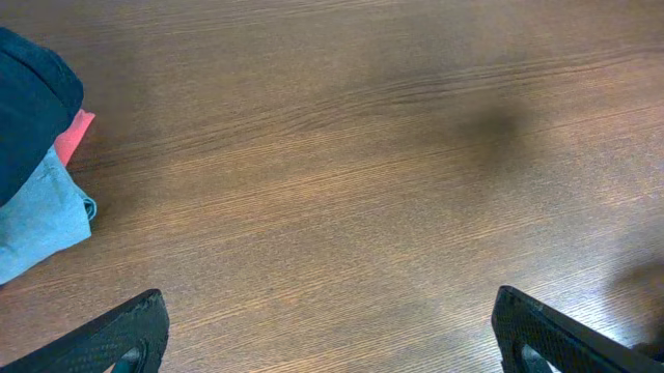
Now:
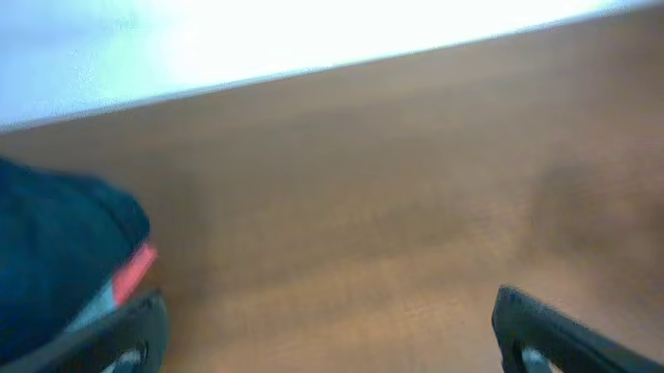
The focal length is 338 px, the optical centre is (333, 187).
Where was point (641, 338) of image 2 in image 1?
[499, 203]
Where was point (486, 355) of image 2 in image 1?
[388, 213]
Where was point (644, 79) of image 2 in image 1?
out of view
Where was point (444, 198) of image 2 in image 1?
[378, 82]
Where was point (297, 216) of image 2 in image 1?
[237, 88]
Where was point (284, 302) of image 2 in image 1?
[227, 168]
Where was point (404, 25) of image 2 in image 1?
out of view
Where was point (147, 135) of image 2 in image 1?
out of view
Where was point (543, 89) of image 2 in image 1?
out of view
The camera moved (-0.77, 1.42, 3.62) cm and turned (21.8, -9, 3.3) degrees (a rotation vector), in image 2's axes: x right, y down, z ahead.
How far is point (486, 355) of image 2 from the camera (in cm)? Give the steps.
Same point in image 1: (388, 213)
Lens distortion: small
Without the rotation = (388, 213) rotated by (-21.8, 9, -3.3) degrees = (460, 352)
Parallax in x = 460 - 486 = -26 px
Pixels from centre = 460 - 333 = 127 px
Depth = (focal length · move right - pixels from centre · move ahead) / parallax = (338 · (-0.77) - 127 · 3.62) / (-26) = (-260.26 - 459.74) / (-26) = -720 / (-26) = 27.7 cm
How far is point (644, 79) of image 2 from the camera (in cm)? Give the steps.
Same point in image 1: out of view, so can't triangulate
Depth by eye ≈ 52.3 cm
